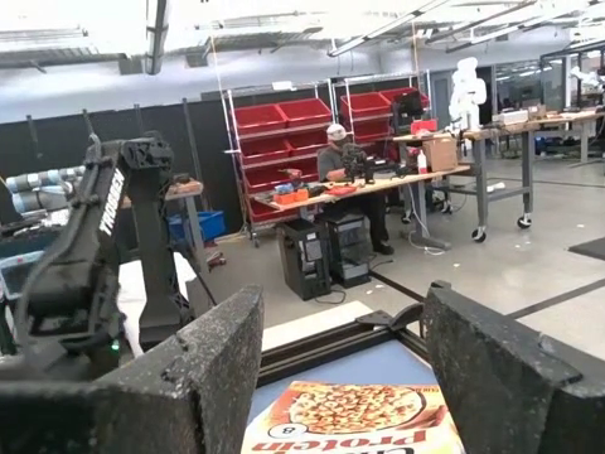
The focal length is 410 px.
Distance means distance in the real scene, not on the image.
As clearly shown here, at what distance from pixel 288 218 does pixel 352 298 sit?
0.80m

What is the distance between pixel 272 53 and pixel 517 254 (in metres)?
3.34

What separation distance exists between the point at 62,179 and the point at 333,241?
1.81 meters

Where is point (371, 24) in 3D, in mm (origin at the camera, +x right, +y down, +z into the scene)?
(796, -2347, 4696)

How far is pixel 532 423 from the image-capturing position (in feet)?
0.20

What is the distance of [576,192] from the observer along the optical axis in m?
4.40

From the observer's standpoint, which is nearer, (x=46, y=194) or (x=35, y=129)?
(x=46, y=194)

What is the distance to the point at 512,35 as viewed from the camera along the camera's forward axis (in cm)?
500.8

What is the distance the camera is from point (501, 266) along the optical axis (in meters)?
2.89

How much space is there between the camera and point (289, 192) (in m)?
3.09

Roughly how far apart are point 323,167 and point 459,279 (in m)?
1.37

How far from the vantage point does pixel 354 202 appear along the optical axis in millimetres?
3320

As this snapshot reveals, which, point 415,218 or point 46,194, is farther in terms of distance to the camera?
point 415,218

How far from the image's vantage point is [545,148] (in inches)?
238.09

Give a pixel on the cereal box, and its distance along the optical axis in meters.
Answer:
(357, 423), 0.418 meters

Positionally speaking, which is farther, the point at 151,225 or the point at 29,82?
the point at 29,82

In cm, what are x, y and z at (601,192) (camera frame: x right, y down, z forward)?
(315.3, -36.5, 424.1)

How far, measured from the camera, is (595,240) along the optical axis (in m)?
3.08

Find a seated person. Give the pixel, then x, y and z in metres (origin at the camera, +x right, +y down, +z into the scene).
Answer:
(335, 157), at (0.276, -0.579, 3.372)
